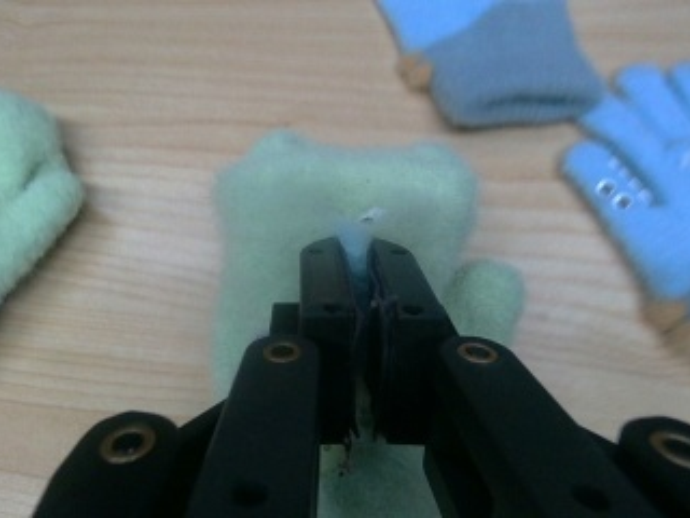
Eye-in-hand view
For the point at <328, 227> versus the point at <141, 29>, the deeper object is the point at <141, 29>.
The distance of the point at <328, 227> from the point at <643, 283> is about 4 inches.
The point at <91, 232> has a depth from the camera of 6 inches.
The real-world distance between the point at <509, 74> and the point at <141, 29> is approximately 6 inches.
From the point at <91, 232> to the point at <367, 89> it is 5 inches.
